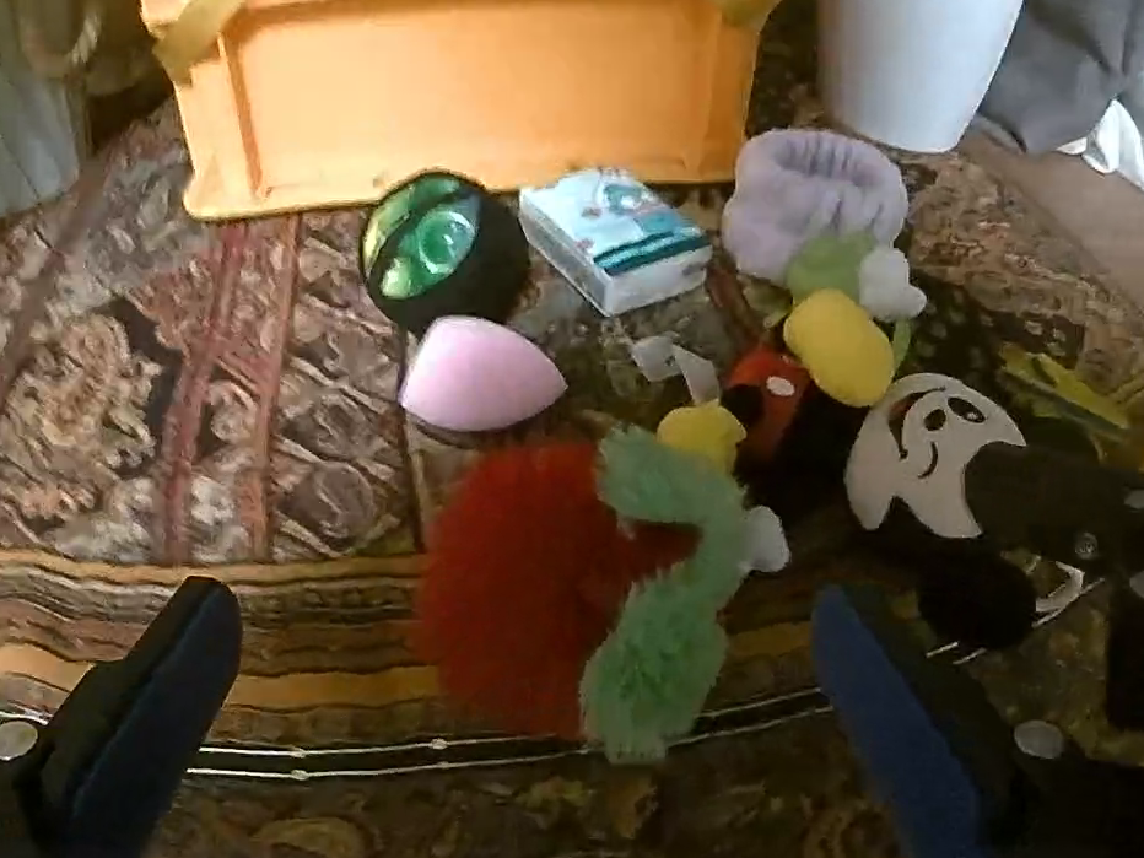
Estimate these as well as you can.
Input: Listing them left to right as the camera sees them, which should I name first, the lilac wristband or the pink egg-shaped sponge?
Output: the pink egg-shaped sponge
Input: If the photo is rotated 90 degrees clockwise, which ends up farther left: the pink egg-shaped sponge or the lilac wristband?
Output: the pink egg-shaped sponge
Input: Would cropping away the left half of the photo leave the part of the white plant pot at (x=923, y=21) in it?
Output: yes
